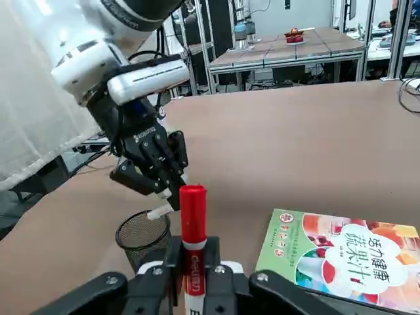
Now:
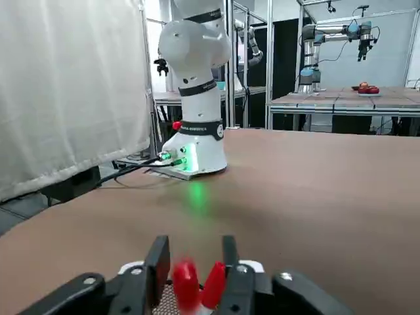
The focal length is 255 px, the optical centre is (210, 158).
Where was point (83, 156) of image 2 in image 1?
[46, 148]
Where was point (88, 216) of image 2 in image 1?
[77, 195]
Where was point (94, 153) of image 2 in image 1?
[55, 144]
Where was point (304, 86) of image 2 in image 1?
[240, 42]
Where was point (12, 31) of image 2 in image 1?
out of view
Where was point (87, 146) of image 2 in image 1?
[47, 138]
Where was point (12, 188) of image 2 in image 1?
out of view
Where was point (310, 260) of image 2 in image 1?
[226, 190]
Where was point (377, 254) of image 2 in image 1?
[264, 179]
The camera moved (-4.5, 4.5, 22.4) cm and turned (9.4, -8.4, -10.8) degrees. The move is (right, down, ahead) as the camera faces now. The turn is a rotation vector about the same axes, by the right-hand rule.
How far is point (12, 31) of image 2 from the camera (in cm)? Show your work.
Same point in image 1: out of view, so can't triangulate
Estimated depth ≈ 100.0 cm
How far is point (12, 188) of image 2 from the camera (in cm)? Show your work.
Same point in image 1: out of view, so can't triangulate
Estimated depth ≈ 105.3 cm
